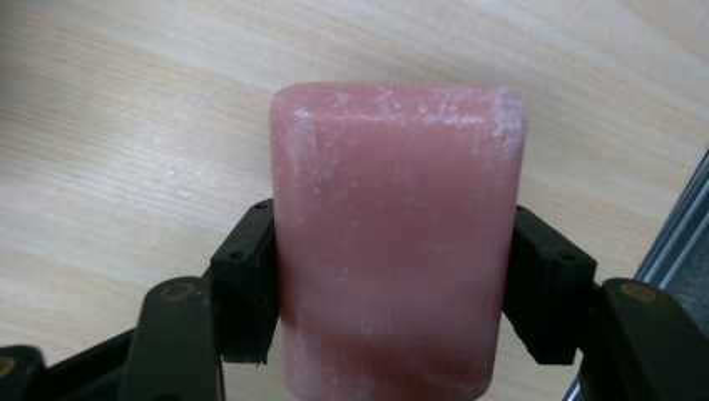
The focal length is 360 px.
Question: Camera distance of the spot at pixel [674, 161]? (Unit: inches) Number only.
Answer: 4.7

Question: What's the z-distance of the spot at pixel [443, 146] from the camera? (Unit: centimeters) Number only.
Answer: 6.8

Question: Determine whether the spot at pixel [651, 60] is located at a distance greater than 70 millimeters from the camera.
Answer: Yes

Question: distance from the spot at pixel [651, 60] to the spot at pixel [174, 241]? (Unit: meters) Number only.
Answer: 0.168

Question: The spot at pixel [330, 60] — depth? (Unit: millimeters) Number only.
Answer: 114

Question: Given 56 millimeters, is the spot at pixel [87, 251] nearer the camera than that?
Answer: No

